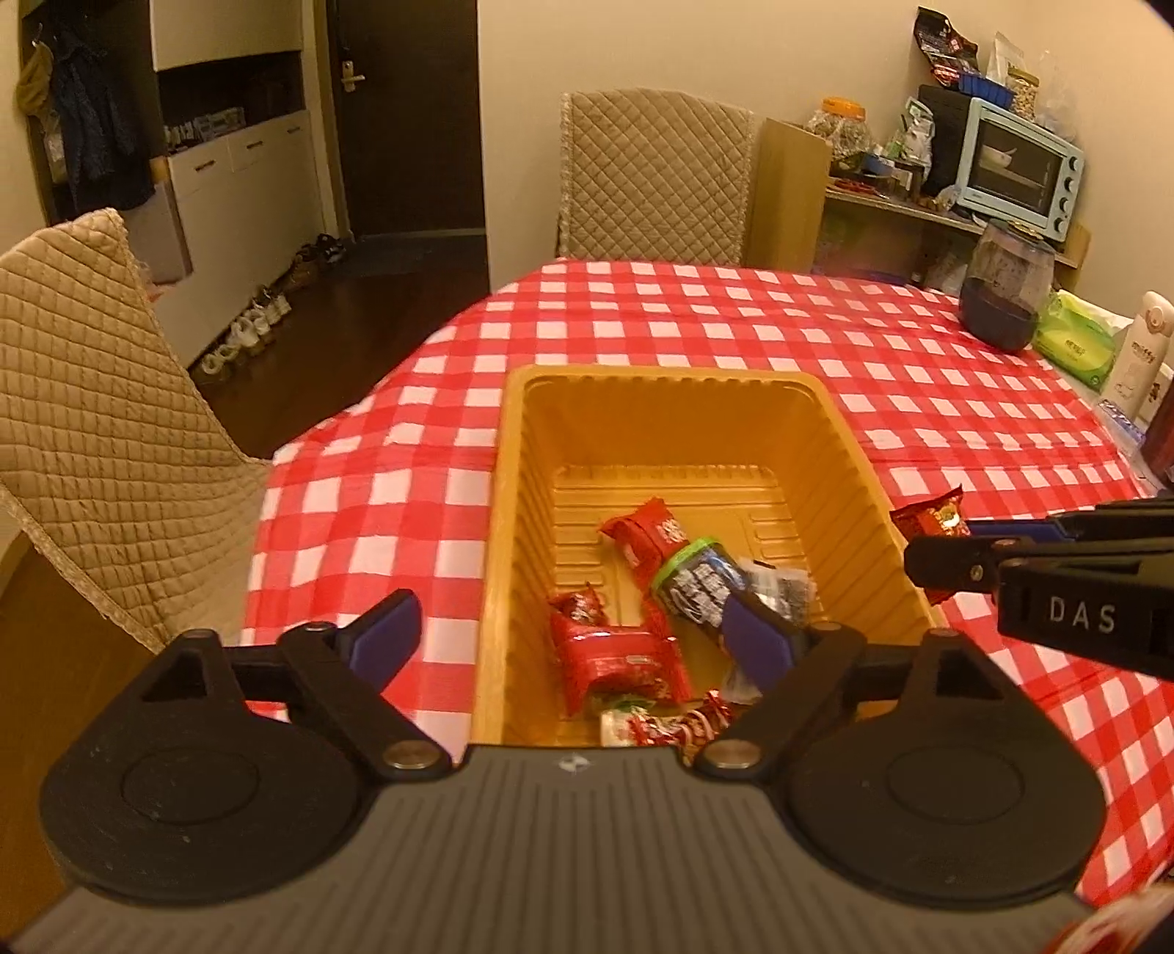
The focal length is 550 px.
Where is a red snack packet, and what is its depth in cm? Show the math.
Position in the image: (650, 534)
Edges: (625, 557), (676, 522)
Size in the image = sqrt((676 - 625)^2 + (557 - 522)^2) = 62 px
Actual size ≈ 3.5 cm
Depth = focal length * actual size / size in the image = 550 * 3.5 / 62 = 31.0 cm
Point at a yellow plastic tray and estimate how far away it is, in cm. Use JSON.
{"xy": [756, 461], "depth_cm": 37.4}
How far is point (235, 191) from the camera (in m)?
1.81
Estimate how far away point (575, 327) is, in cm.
52.1
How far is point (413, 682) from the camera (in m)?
0.25
